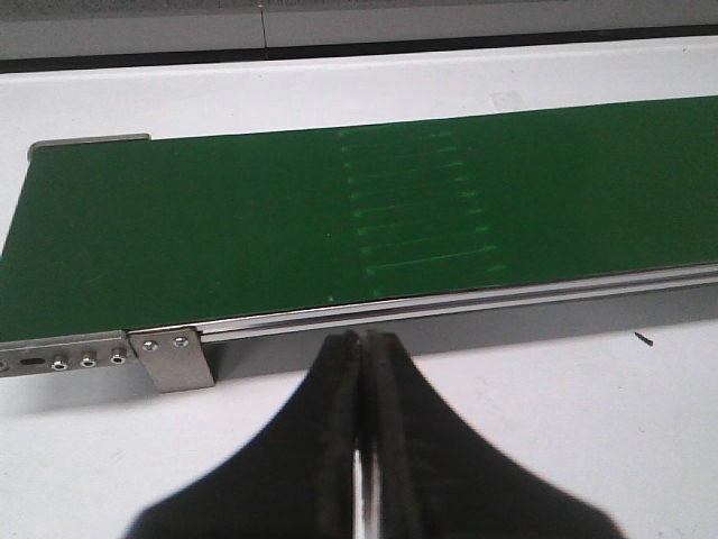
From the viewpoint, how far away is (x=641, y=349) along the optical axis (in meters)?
0.378

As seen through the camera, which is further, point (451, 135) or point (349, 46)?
point (349, 46)

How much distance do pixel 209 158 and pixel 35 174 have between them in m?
0.109

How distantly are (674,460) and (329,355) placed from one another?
32.0cm

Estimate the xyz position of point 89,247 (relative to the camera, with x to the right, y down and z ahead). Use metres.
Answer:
(-0.158, 0.000, 0.326)

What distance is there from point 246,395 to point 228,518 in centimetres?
30.8

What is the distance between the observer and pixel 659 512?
314mm

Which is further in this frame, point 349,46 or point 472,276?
point 349,46

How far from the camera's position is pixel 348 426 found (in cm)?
7.7

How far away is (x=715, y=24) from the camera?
0.631m

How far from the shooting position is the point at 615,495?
0.319 metres

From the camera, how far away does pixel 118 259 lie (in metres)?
0.321

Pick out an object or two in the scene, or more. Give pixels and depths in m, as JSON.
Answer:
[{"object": "white table", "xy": [628, 427], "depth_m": 0.344}]

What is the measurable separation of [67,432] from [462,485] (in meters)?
0.335

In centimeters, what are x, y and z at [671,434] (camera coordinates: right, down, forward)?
(19.1, 11.4, 34.2)

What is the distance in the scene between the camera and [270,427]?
76mm

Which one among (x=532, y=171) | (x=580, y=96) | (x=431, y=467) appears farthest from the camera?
(x=580, y=96)

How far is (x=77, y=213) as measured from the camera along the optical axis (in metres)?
0.342
